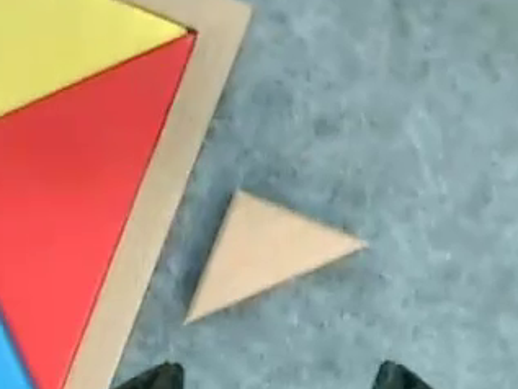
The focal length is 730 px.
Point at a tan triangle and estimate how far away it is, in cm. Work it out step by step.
Location: (268, 245)
Endpoints: (237, 193), (276, 284)
Size in the image = √((276 - 237)² + (284 - 193)²) = 99 px
True size ≈ 2.4 cm
Distance from the camera = focal length × true size / size in the image = 730 × 2.4 / 99 = 17.7 cm
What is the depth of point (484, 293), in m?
0.186
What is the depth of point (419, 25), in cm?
18.0
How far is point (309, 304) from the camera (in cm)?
18.4
